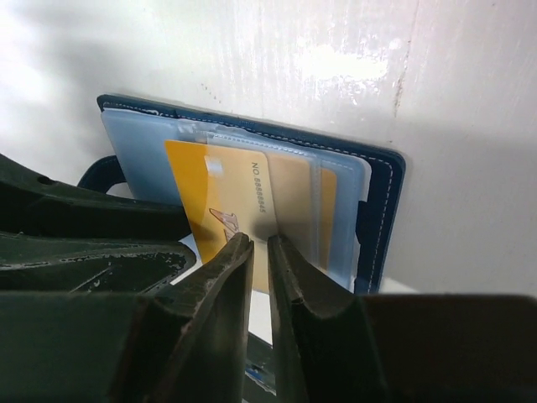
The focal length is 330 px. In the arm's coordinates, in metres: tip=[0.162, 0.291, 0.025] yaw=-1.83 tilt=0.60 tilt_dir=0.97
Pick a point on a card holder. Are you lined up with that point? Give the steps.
Card holder: at (372, 228)
Spot straight below the gripper: (266, 234)
Offset right in the image ≈ 0.043 m
Offset up in the image ≈ 0.022 m
Image right, in the arm's axes = (cos(yaw), sin(yaw)) = (cos(-1.83), sin(-1.83)) = (-0.256, -0.967)
Image up, in the arm's axes = (-sin(yaw), cos(yaw)) = (0.967, -0.256)
Move = offset right × image right + offset up × image up = 0.043 × (-0.256, -0.967) + 0.022 × (0.967, -0.256) = (0.010, -0.047) m
New position = tip + move = (0.162, 0.291) + (0.010, -0.047) = (0.172, 0.244) m
Distance to move = √(0.010² + (-0.047)²) = 0.048 m
Lined up (within 0.02 m)? 0.048 ≥ 0.02, so no
